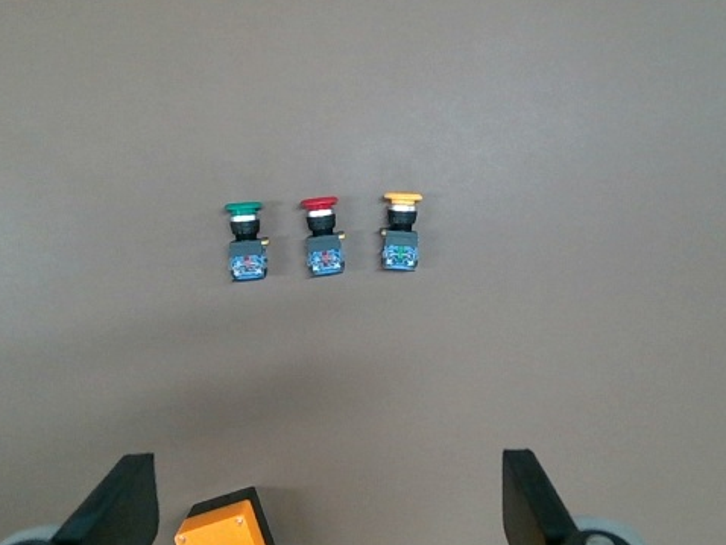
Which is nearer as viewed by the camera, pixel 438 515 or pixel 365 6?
pixel 365 6

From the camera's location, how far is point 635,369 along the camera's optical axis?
2.058ft

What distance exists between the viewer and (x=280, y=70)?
598 millimetres

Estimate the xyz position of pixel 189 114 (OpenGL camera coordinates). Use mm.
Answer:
(-180, 163, -602)

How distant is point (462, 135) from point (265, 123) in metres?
0.205

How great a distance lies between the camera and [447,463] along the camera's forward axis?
637 millimetres

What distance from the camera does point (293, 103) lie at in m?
0.601

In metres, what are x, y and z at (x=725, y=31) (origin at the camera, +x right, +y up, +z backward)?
(0.377, 0.252, -0.593)

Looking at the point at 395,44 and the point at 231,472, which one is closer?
the point at 395,44

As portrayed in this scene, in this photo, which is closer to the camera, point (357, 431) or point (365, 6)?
point (365, 6)

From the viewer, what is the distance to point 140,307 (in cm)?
62.1

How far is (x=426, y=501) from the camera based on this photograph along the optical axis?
64.1 cm

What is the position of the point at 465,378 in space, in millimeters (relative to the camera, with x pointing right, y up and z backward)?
(109, -112, -628)

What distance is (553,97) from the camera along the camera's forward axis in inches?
23.63

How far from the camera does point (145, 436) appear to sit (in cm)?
63.3

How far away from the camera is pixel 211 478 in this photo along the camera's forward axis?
0.637 metres

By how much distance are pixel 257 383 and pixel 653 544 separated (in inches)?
18.33

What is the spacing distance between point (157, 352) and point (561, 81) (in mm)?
510

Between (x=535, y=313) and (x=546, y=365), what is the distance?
5.7 centimetres

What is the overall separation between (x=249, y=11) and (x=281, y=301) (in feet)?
0.988

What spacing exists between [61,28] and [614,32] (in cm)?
57.2
